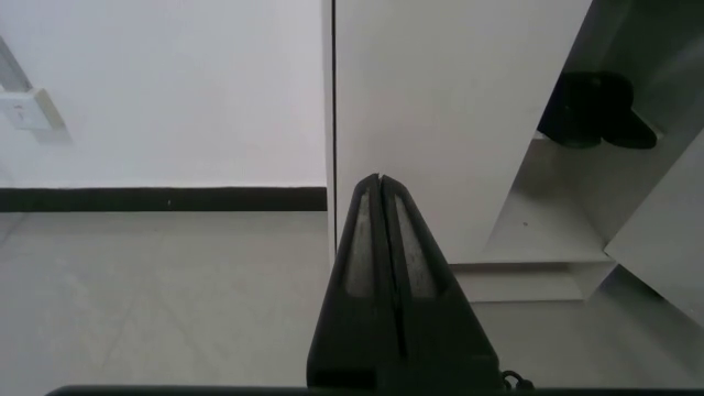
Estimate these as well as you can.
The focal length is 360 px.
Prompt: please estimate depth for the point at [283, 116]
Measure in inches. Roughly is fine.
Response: 26 inches, roughly.

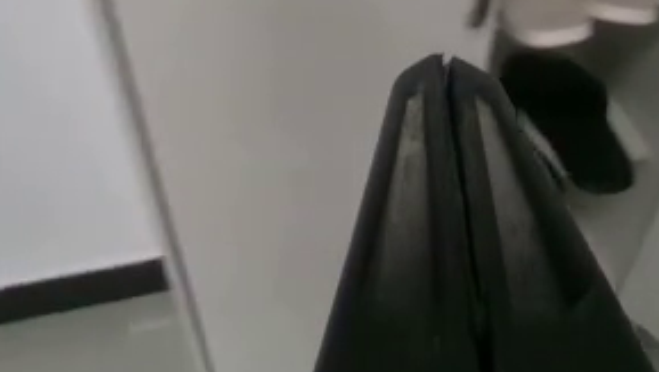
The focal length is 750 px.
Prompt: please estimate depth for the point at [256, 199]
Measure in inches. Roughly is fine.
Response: 21 inches, roughly.

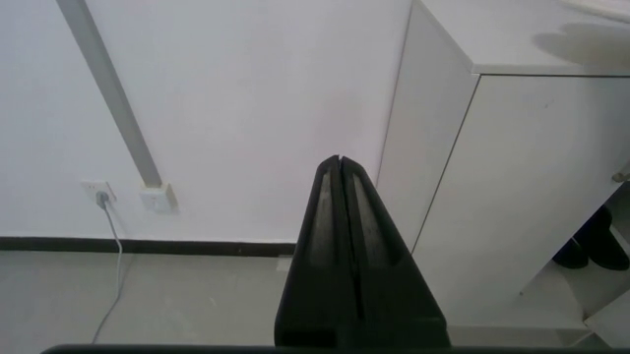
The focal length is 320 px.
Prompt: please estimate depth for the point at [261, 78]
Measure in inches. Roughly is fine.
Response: 23 inches, roughly.

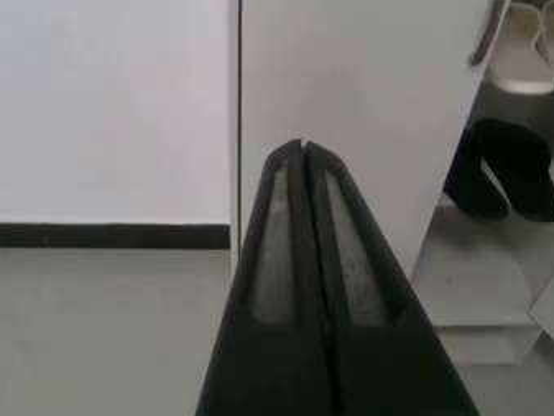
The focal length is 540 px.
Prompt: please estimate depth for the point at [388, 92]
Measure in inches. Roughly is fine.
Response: 20 inches, roughly.

